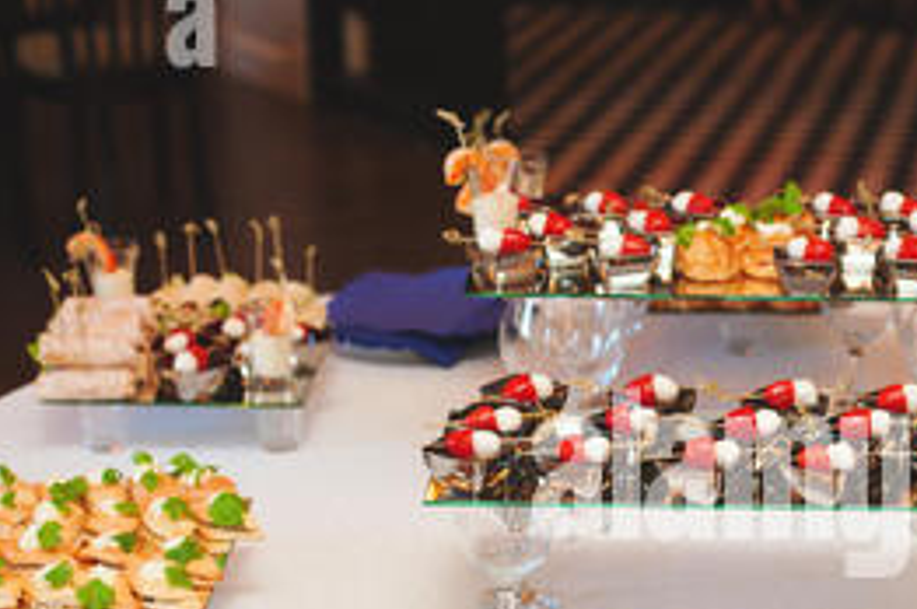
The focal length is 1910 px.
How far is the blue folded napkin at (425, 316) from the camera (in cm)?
325.8
